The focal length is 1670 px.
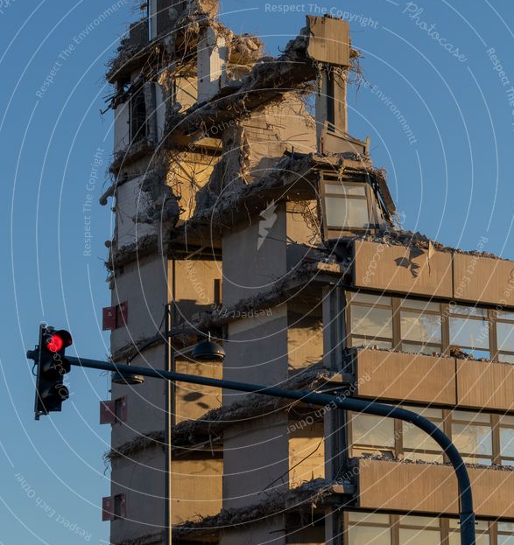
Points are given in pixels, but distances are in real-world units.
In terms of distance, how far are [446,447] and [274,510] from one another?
19638mm

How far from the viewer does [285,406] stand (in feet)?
164

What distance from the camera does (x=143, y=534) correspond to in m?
57.8

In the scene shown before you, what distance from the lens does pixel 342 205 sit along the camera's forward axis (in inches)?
2013

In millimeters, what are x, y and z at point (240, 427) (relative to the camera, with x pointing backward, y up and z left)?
(-52171, -4839, 519)

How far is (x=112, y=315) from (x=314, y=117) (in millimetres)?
13241

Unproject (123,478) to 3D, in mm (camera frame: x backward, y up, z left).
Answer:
(-60233, -7443, 4826)

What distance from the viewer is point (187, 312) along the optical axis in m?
57.5

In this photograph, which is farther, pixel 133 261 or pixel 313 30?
pixel 133 261

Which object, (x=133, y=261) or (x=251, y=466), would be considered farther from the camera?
(x=133, y=261)

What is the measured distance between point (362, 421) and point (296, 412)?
232cm

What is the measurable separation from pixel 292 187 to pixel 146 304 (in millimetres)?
10577

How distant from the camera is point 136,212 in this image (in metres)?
61.7

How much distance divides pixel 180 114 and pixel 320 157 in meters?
8.90

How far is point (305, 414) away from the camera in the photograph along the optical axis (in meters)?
50.3

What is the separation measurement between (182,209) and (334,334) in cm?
1057

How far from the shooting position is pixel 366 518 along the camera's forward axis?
47.7 metres

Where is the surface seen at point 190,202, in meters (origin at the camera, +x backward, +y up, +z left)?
(-59.36, 2.49, 2.37)

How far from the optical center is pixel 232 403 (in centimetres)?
5204

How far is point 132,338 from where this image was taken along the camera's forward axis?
6016 cm
